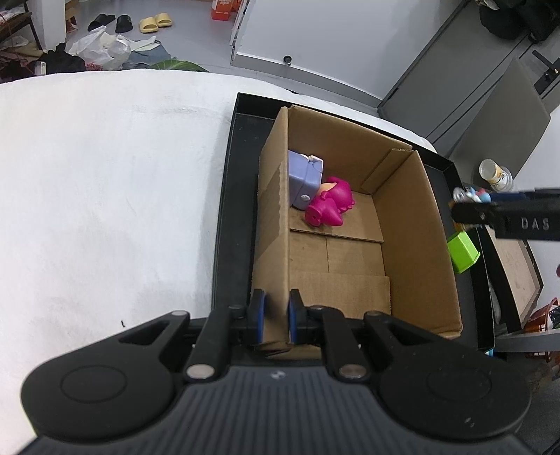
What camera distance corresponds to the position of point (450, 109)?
911 mm

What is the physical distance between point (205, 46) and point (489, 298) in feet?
5.35

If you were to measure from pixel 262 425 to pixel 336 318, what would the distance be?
6.0 cm

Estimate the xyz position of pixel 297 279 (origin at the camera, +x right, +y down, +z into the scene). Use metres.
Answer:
(0.019, 0.042, 0.241)

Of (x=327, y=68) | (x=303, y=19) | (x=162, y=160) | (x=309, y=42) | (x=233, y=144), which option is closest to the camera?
(x=162, y=160)

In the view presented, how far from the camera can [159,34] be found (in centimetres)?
110.2

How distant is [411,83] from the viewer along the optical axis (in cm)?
114.4

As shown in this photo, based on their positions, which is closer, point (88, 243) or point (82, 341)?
point (82, 341)

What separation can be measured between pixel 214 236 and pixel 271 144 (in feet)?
0.33

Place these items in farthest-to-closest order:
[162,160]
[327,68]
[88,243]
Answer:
[327,68] → [162,160] → [88,243]

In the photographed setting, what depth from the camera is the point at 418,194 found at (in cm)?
24.5

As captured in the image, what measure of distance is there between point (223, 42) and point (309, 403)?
169.9cm

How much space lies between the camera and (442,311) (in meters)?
0.19

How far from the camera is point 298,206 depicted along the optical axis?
0.875ft

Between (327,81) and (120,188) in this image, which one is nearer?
(120,188)

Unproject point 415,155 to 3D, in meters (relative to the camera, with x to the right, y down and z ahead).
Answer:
(0.153, -0.087, 0.251)

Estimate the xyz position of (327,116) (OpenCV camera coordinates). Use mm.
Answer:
(47, -112, 228)

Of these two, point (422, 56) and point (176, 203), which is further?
point (422, 56)

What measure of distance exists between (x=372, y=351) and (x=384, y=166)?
0.25 m

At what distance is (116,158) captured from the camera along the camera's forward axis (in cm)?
24.1

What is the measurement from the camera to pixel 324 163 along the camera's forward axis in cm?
27.8

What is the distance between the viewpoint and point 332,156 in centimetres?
27.0

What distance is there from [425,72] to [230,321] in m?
1.53
